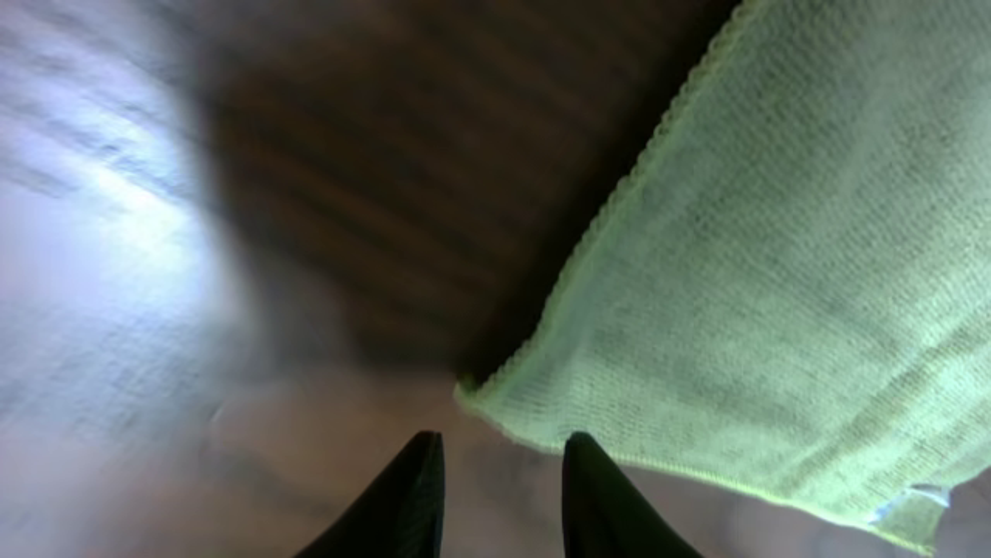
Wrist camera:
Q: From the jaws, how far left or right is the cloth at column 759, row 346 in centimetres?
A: Close to 7.7 cm right.
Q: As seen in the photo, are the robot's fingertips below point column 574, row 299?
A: Yes.
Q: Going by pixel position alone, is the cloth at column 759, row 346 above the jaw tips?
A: Yes.
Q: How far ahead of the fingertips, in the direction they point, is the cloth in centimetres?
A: 5.3 cm in the pointing direction.
